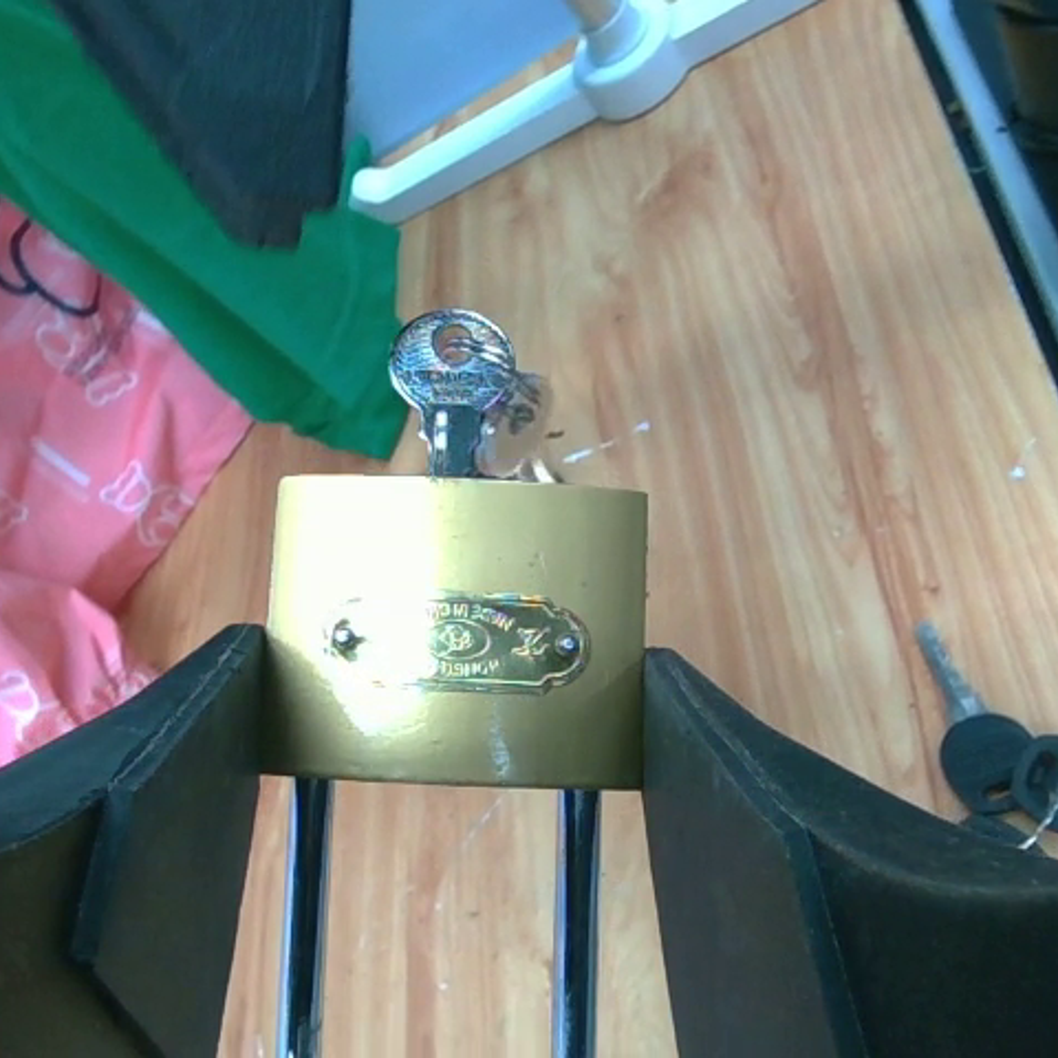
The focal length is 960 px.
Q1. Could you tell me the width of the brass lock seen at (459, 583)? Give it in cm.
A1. Around 5.5 centimeters across.

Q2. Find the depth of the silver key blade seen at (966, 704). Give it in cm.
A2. 28.9 centimeters or so.

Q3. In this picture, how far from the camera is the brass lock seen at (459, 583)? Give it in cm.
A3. Roughly 13.8 centimeters.

